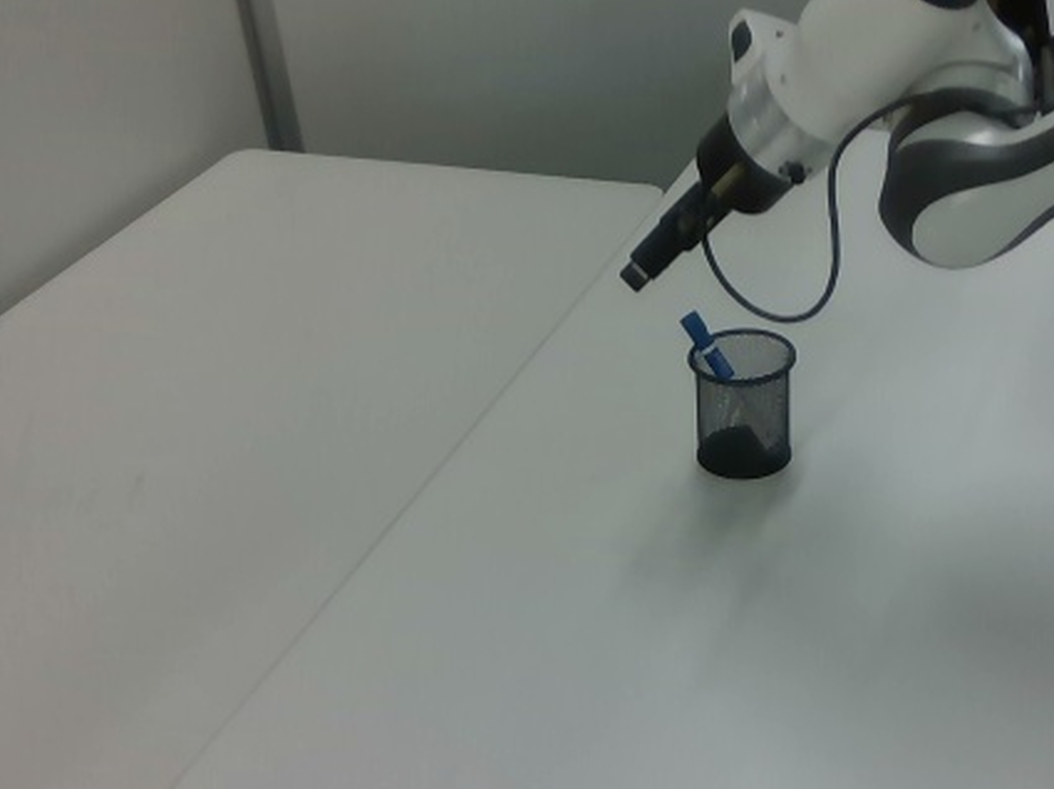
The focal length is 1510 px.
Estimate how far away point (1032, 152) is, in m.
0.943
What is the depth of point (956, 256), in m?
0.998
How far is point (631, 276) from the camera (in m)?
1.192
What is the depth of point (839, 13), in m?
0.972
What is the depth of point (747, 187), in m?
1.097
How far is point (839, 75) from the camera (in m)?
0.992
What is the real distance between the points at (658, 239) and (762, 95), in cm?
13.9
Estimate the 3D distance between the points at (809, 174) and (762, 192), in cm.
3.9
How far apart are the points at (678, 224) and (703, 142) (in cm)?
6.4
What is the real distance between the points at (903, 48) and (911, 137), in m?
0.058
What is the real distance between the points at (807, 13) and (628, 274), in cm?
26.2
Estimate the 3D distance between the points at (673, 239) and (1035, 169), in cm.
28.1
